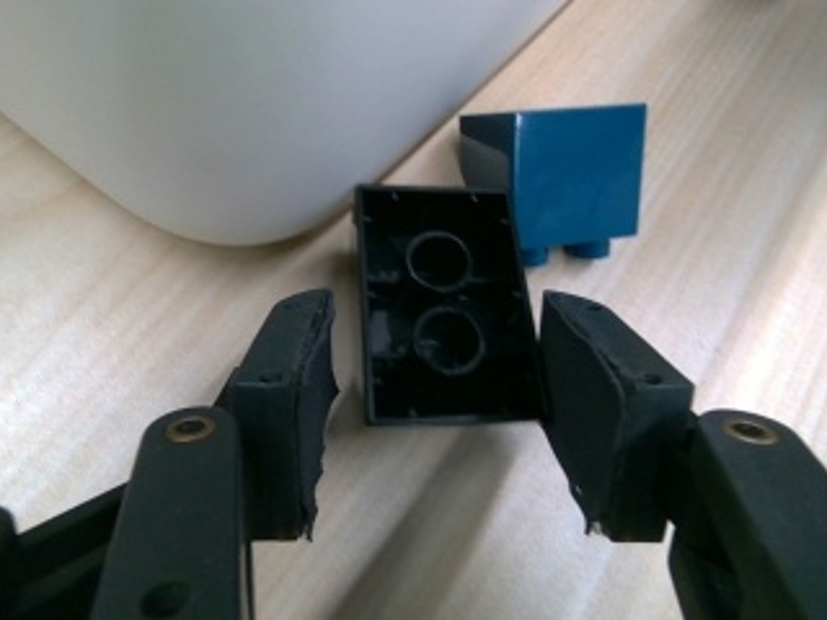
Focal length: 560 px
What depth would a depth sensor at the camera report for the small black plastic building brick seen at (453, 373), in m? Use a full sentence. Answer: Looking through the camera, the small black plastic building brick seen at (453, 373) is about 0.085 meters away.
How wide do my fingers need to spread to hold the small black plastic building brick seen at (453, 373), in m? Use a full sentence. Answer: Width-wise, the small black plastic building brick seen at (453, 373) comes in at 0.026 meters.
